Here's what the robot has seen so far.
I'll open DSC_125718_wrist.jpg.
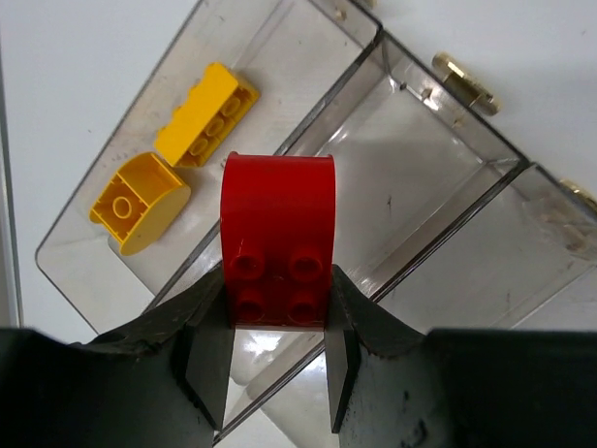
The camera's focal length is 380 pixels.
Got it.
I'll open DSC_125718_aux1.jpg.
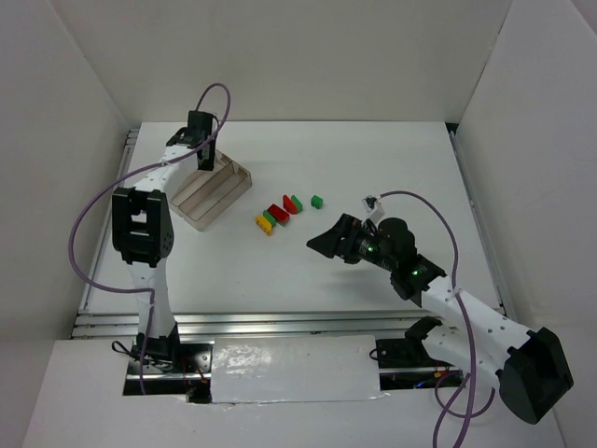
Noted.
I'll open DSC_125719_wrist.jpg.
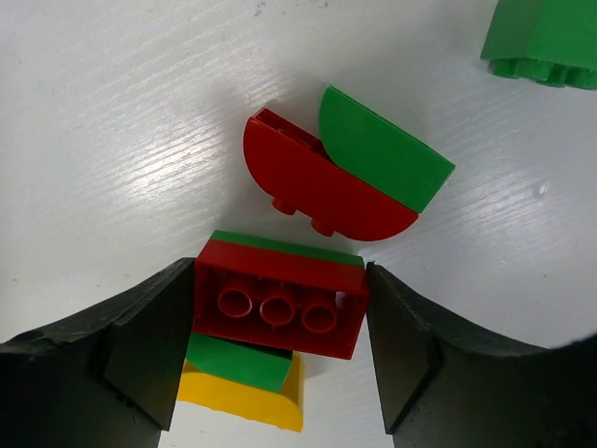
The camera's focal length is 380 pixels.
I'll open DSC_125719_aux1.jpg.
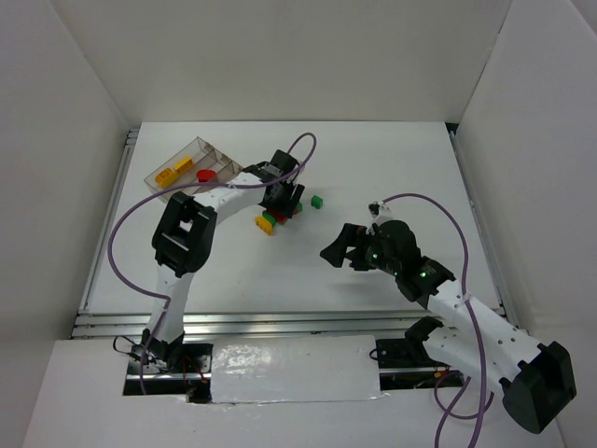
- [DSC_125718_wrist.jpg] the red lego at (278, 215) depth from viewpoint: 0.112 m
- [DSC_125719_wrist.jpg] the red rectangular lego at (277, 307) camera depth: 0.141 m
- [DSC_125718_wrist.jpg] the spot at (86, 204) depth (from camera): 0.231 m
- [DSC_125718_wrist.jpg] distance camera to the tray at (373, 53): 0.166 m
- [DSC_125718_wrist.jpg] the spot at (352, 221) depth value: 0.235 m
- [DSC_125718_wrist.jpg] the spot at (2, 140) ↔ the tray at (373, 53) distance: 0.307 m
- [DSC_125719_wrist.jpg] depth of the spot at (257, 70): 0.140 m
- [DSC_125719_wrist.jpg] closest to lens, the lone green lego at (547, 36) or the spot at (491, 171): the lone green lego at (547, 36)
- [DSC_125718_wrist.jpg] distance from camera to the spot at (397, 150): 0.222 m
